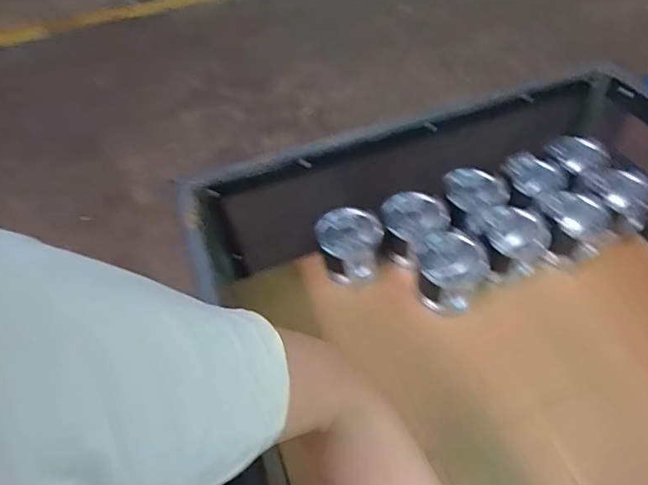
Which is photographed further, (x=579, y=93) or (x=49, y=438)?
(x=579, y=93)

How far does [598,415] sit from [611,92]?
532 millimetres

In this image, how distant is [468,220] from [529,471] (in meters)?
0.365

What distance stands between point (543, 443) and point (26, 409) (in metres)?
0.627

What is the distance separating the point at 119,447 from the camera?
0.560 feet

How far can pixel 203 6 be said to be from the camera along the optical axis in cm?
245.3

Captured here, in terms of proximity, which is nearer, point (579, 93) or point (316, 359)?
point (316, 359)

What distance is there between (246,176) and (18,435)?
0.548m

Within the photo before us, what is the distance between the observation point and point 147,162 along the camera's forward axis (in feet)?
5.998

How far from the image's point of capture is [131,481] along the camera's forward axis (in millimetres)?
175

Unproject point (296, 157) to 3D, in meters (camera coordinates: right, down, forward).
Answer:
(-0.038, -0.122, 0.680)

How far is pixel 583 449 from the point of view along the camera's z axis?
58.5 centimetres

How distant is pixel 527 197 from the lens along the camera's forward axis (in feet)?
2.513

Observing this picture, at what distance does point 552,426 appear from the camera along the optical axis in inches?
23.89

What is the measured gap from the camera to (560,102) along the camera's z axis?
2.669 ft

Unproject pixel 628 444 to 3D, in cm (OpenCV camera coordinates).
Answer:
(38.9, 25.8, 57.9)

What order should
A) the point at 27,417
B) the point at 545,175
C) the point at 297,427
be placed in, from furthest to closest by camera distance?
the point at 545,175 > the point at 297,427 > the point at 27,417

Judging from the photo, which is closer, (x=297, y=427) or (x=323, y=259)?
(x=297, y=427)

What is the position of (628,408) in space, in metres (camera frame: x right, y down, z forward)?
(0.408, 0.222, 0.607)

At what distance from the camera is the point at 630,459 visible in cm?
56.8

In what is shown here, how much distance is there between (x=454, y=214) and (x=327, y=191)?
208mm

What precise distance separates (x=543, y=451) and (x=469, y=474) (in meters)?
0.101

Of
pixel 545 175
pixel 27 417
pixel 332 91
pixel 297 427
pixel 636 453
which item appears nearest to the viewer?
pixel 27 417
